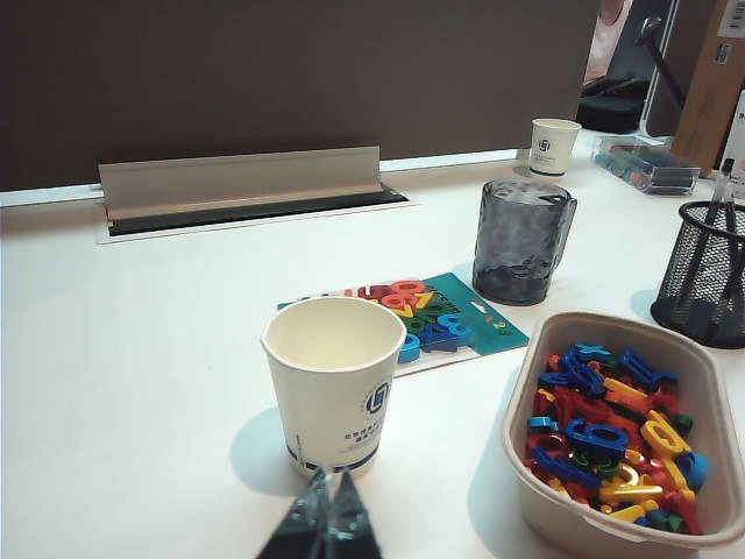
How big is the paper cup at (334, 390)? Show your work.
Real size ≈ 9.4 cm
Endpoints: (334, 297), (334, 468)
Size in pixels = 468 - 297 = 171 px
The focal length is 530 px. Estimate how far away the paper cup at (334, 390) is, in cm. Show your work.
Distance from the camera = focal length * real size / size in pixels = 530 * 9.4 / 171 = 29.1 cm
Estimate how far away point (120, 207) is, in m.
0.647
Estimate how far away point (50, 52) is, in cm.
57.9
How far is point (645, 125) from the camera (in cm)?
107.3
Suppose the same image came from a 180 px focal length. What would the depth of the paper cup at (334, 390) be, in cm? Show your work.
Distance from the camera = focal length * real size / size in pixels = 180 * 9.4 / 171 = 9.9 cm
